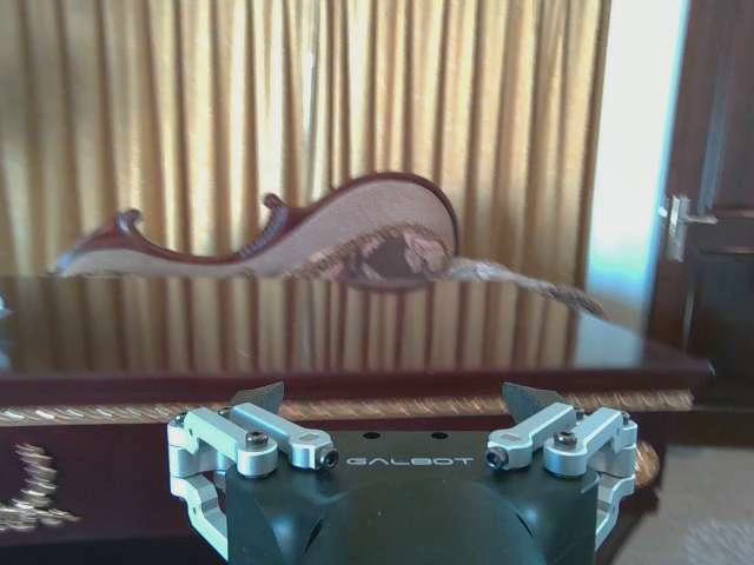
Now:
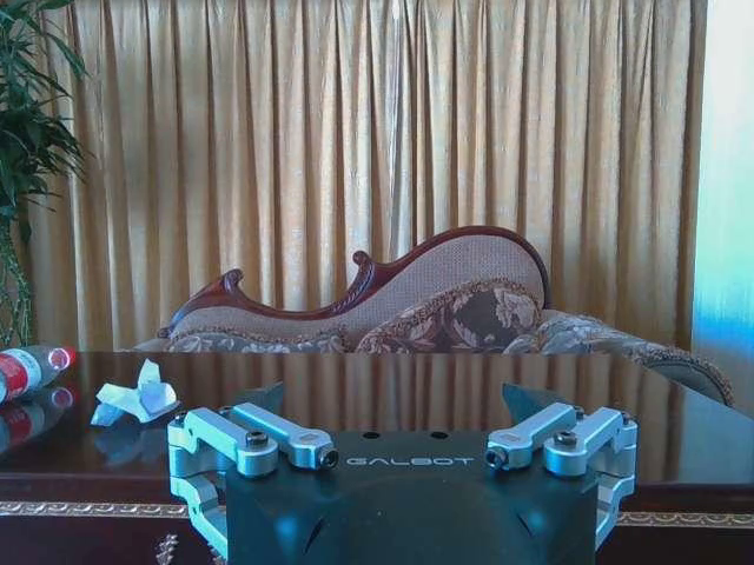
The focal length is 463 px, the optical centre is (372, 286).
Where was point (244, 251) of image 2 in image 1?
[145, 191]
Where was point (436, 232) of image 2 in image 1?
[352, 177]
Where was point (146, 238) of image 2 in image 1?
[28, 174]
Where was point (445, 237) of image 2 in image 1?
[361, 182]
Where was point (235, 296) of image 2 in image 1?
[132, 238]
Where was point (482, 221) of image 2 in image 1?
[399, 168]
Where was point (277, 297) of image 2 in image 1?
[183, 241]
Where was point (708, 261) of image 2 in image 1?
[603, 215]
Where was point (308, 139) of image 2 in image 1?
[216, 72]
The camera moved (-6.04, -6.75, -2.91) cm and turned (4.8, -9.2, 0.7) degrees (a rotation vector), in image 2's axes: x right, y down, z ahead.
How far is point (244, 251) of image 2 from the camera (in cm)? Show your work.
In image 1: (145, 191)
Lens distortion: small
Without the rotation = (145, 191) rotated by (-4.8, 9.2, -0.7) degrees = (233, 238)
Parallax in y = 238 - 251 = -13 px
Pixels from centre = 238 - 286 = -48 px
Depth = (focal length * move down - pixels from centre * move ahead) / parallax = (463 * (-6.75) - (-48) * (-2.91)) / (-13) = (-3125.25 - 139.68) / (-13) = -3264.93 / (-13) = 251.1 cm
